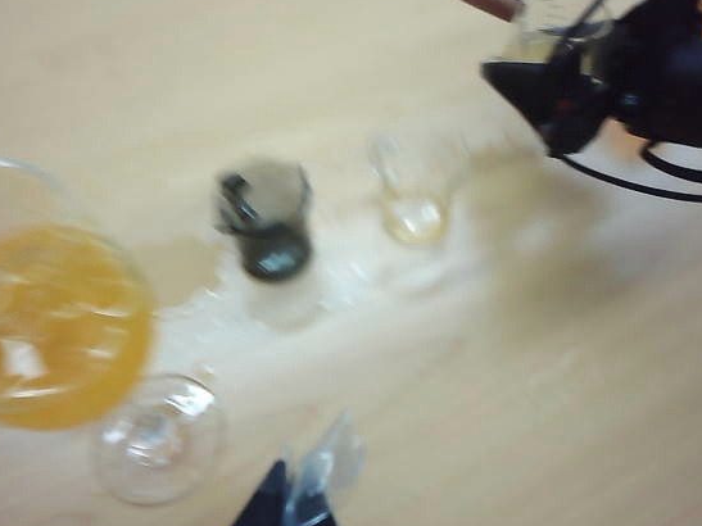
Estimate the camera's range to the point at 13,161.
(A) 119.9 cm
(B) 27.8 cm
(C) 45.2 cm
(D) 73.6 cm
(C) 45.2 cm
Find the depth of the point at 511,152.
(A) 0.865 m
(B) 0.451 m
(B) 0.451 m
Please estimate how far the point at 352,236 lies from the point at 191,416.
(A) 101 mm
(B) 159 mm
(B) 159 mm
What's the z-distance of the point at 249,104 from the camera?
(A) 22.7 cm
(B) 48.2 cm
(B) 48.2 cm
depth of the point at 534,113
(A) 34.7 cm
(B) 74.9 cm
(A) 34.7 cm
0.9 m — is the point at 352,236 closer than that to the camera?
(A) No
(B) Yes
(B) Yes
